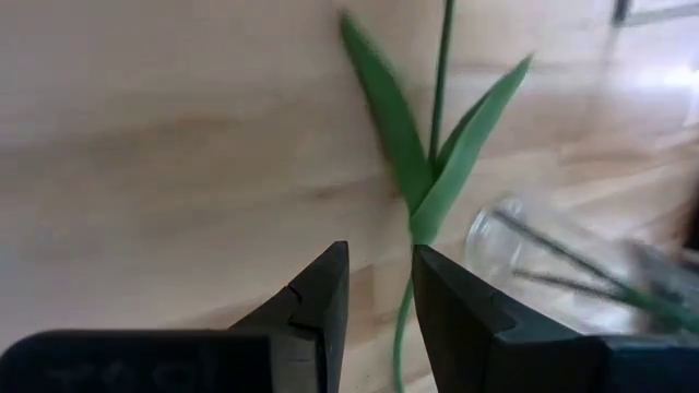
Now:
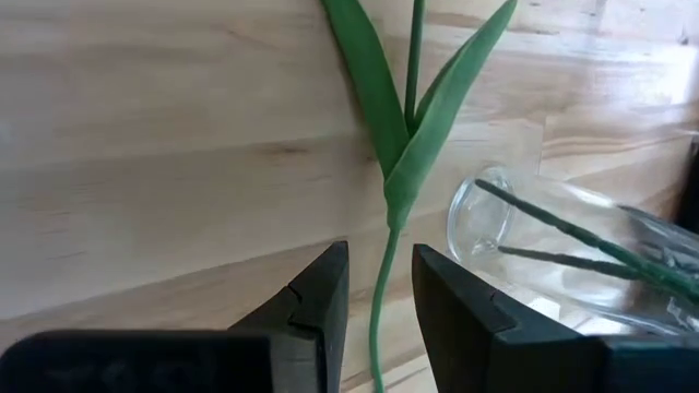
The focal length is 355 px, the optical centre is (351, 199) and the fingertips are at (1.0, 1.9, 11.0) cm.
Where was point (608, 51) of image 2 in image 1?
[621, 83]
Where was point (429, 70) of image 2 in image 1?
[452, 113]
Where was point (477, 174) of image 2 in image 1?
[493, 204]
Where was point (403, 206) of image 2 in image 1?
[426, 240]
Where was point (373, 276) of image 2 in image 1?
[397, 299]
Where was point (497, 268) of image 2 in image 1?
[512, 288]
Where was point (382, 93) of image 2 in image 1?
[407, 141]
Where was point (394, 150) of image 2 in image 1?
[420, 191]
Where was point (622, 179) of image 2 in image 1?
[634, 199]
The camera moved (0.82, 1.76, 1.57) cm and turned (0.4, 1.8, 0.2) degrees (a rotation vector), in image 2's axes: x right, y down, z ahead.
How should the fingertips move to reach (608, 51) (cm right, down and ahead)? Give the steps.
Match in image 1: (621, 83)
Lens distortion: small
Corrected for the turn = (621, 83) rotated by (-0.4, -1.8, -0.2) degrees = (603, 87)
Shift in y = 87 - 51 = 36 px
Pixels from centre = 87 - 199 = -112 px
Depth = (focal length * move down - pixels from centre * move ahead) / shift = (355 * 1.76 - (-112) * 1.57) / 36 = (624.8 - (-175.84)) / 36 = 800.64 / 36 = 22.2 cm
Right of the camera: about 16.3 cm
Down from the camera: about -9.4 cm
From the fingertips = (right, down, depth) - fingertips = (16.3, -9.4, 22.2) - (1.0, 1.9, 11.0) = (15.3, -11.3, 11.2) cm
Between the fingers? no
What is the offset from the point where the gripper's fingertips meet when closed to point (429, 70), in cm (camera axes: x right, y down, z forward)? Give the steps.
Match in image 1: (452, 113)
Lens distortion: small
Corrected for the turn = (452, 113) rotated by (-0.4, -1.8, -0.2) degrees = (440, 116)
Shift in y = 116 - 70 = 46 px
Pixels from centre = 116 - 199 = -83 px
Depth = (focal length * move down - pixels from centre * move ahead) / shift = (355 * 1.76 - (-83) * 1.57) / 46 = (624.8 - (-130.31)) / 46 = 755.11 / 46 = 16.4 cm
Right of the camera = (x - centre x) * depth / focal length = (429 - 351) * 16.4 / 355 = 3.6 cm
Down from the camera = (y - centre y) * depth / focal length = (70 - 199) * 16.4 / 355 = -6.0 cm
From the fingertips = (right, down, depth) - fingertips = (3.6, -6.0, 16.4) - (1.0, 1.9, 11.0) = (2.6, -7.9, 5.4) cm
Between the fingers? no
